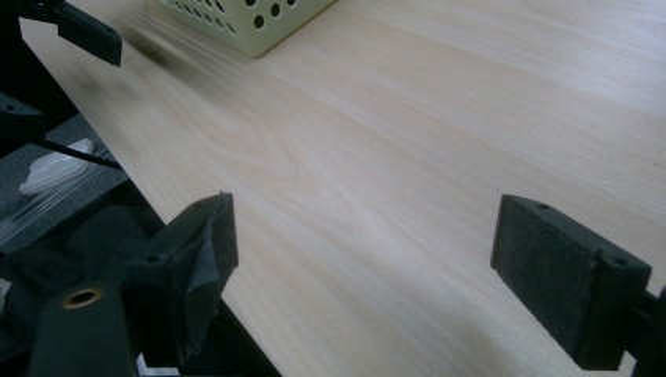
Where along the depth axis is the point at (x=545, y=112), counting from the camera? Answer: Somewhere near 0.163m.
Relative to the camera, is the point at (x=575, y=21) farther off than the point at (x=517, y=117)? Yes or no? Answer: yes
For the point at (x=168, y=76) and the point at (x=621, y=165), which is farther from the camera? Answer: The point at (x=168, y=76) is farther.
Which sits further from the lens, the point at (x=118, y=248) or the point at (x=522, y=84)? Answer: The point at (x=118, y=248) is further away.
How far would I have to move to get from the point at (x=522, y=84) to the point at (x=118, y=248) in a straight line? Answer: It's about 0.305m.
